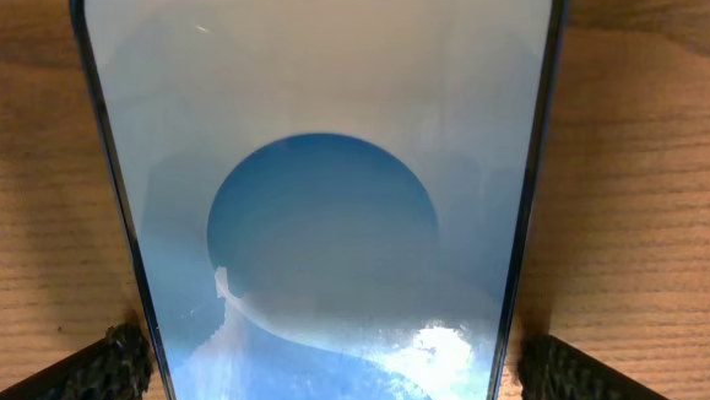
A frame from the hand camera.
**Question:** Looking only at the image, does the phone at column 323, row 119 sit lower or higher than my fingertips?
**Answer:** The phone at column 323, row 119 is higher in the image.

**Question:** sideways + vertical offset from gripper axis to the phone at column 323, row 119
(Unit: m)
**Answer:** That's 0.001m to the left and 0.058m up.

